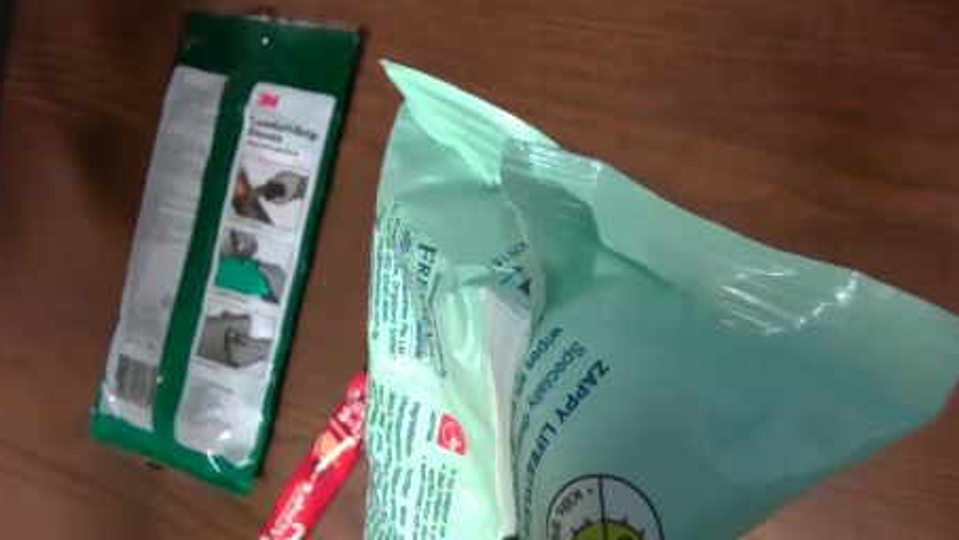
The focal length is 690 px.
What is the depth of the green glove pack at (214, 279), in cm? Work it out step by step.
Physical size ~ 29.8 cm
Endpoints: (172, 466), (274, 20)
Size in the image = sqrt((274 - 172)**2 + (466 - 20)**2) = 458 px
Depth = focal length * physical size / size in the image = 690 * 29.8 / 458 = 44.9 cm
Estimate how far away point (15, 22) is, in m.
0.50
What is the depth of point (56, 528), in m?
0.50
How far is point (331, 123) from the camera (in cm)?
42.0
